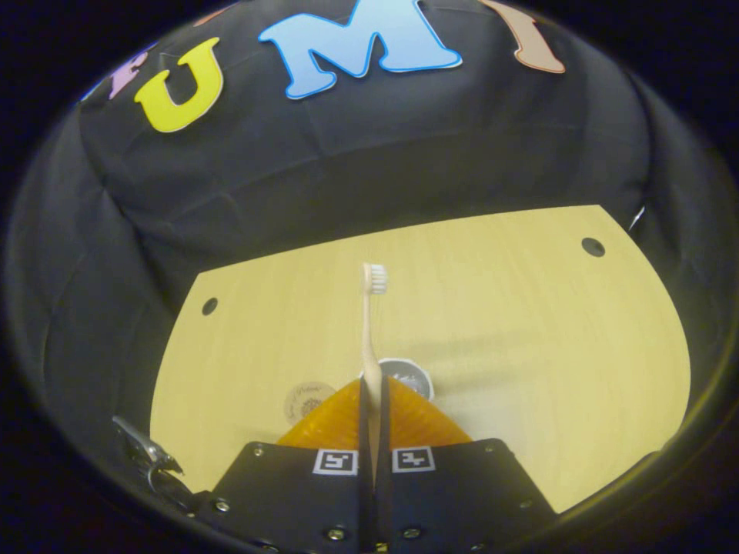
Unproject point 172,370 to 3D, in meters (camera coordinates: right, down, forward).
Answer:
(-0.495, 0.249, 0.447)

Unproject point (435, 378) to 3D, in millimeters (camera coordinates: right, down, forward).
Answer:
(89, 151, 306)

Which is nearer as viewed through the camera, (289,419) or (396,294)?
(289,419)

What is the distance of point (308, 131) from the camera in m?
0.443

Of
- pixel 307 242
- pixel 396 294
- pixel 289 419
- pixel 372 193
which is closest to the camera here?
pixel 289 419

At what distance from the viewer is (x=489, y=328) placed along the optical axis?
33.1cm

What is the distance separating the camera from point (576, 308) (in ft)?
0.972

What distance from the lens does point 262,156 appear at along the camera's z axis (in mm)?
491

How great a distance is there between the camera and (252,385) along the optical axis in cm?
36.7

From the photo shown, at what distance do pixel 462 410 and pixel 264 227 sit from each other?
26.77 inches

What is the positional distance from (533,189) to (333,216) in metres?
0.512

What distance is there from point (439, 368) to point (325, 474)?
0.951 ft

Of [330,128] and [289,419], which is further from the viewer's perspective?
[330,128]

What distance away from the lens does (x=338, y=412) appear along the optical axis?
103 millimetres

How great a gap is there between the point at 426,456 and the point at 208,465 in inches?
18.89

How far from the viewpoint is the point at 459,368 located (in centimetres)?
30.5

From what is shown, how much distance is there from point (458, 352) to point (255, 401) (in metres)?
0.334

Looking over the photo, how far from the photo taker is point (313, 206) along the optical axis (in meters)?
0.605

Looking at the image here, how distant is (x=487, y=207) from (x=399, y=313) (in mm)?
389

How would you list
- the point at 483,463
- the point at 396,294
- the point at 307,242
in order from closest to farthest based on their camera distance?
the point at 483,463 → the point at 396,294 → the point at 307,242

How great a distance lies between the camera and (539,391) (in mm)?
241

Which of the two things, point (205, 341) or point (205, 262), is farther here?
point (205, 262)

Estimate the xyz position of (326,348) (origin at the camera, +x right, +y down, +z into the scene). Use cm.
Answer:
(-7.0, 12.9, 38.7)
